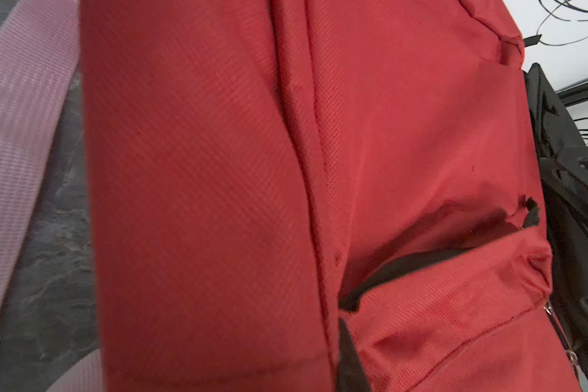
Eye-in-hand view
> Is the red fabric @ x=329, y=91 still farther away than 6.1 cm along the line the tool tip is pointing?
No
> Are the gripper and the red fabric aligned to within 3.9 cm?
No
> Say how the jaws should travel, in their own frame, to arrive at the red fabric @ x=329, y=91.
Right: 0.5 cm; up: 6.5 cm; forward: 2.8 cm
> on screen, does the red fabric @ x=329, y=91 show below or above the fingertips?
Above
